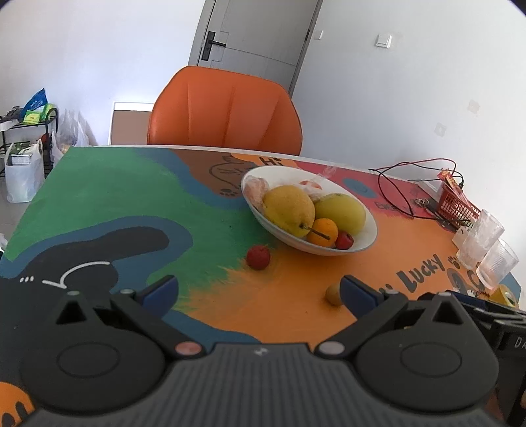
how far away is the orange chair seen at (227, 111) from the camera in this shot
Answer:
72.1 centimeters
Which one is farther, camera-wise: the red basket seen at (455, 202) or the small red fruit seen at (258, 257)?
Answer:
the red basket
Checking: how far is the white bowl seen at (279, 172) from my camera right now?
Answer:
39.4 centimeters
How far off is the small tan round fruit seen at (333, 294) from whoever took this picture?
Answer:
23.3 centimeters
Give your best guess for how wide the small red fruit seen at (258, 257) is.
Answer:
2.6 centimeters
